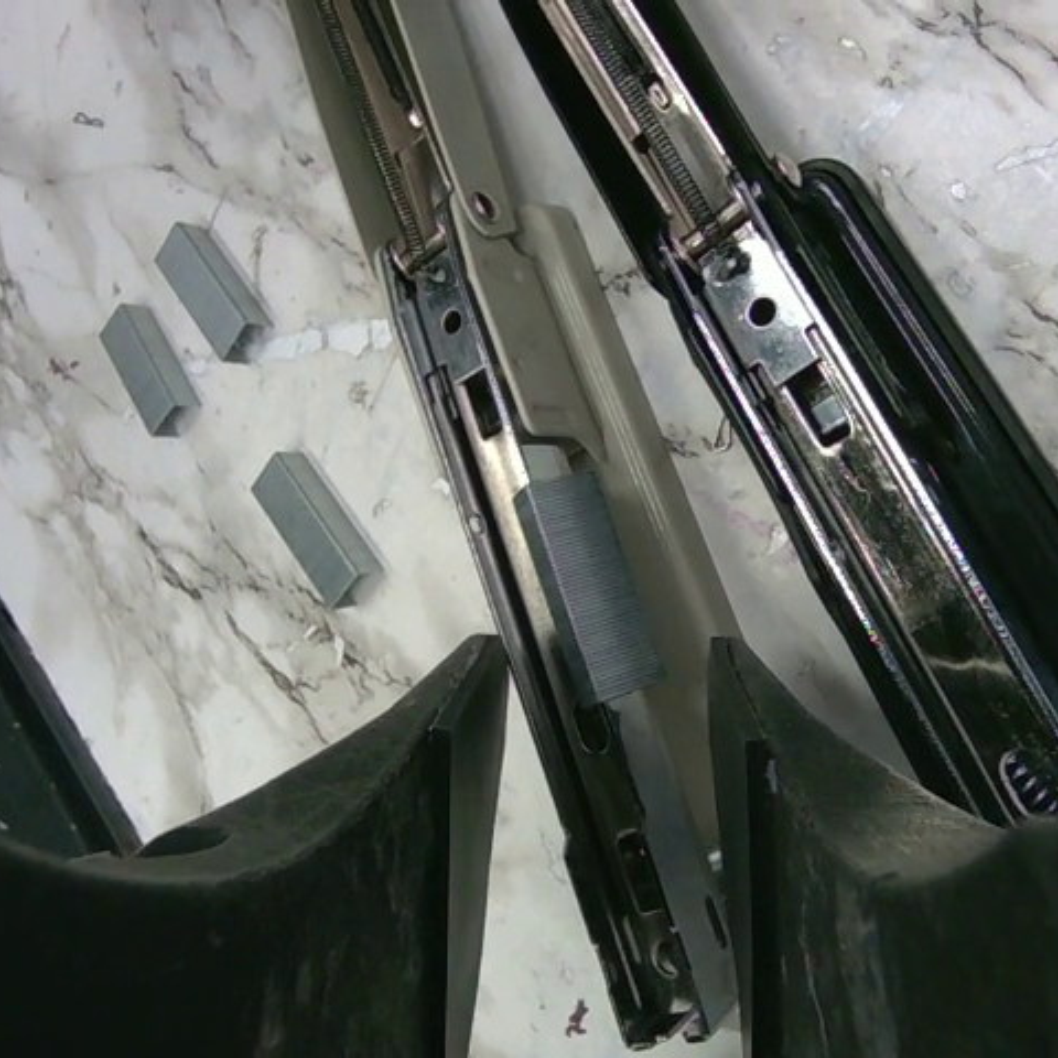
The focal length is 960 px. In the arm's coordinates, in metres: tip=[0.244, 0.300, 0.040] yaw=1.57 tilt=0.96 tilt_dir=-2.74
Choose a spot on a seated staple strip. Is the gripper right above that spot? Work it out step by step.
Seated staple strip: at (585, 585)
Going straight down, the gripper lands at: (611, 655)
Gap right in the image ≈ -0.001 m
Gap up in the image ≈ 0.012 m
Image right, in the arm's axes = (cos(yaw), sin(yaw)) = (cos(1.57), sin(1.57)) = (0.001, 1.000)
Image up, in the arm's axes = (-sin(yaw), cos(yaw)) = (-1.000, 0.001)
Move = gap right * image right + gap up * image up = -0.001 * (0.001, 1.000) + 0.012 * (-1.000, 0.001) = (-0.012, -0.001) m
New position = tip + move = (0.244, 0.300) + (-0.012, -0.001) = (0.232, 0.299) m
Distance to move = sqrt((-0.012)^2 + (-0.001)^2) = 0.012 m
Lined up (within 0.02 m)? 0.012 < 0.02, so yes
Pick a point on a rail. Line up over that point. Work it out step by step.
Rail: at (466, 417)
Going straight down, the gripper lands at: (611, 655)
Gap right in the image ≈ -0.029 m
Gap up in the image ≈ 0.039 m
Image right, in the arm's axes = (cos(yaw), sin(yaw)) = (cos(1.57), sin(1.57)) = (0.001, 1.000)
Image up, in the arm's axes = (-sin(yaw), cos(yaw)) = (-1.000, 0.001)
Move = gap right * image right + gap up * image up = -0.029 * (0.001, 1.000) + 0.039 * (-1.000, 0.001) = (-0.039, -0.029) m
New position = tip + move = (0.244, 0.300) + (-0.039, -0.029) = (0.205, 0.271) m
Distance to move = sqrt((-0.039)^2 + (-0.029)^2) = 0.049 m
Lined up to begin with (within 0.02 m)? 0.049 >= 0.02, so no
